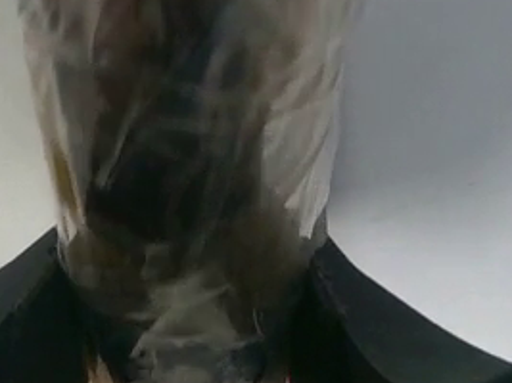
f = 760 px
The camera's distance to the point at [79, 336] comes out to 11.7 centimetres.
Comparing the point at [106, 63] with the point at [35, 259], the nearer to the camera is the point at [106, 63].
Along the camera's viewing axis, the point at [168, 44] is 7.6 centimetres out.
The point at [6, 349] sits 8.1 centimetres from the camera.
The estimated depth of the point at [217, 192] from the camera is 9.0 centimetres.
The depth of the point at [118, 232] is 9.5 centimetres.
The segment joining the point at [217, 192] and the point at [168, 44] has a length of 2.1 centimetres.
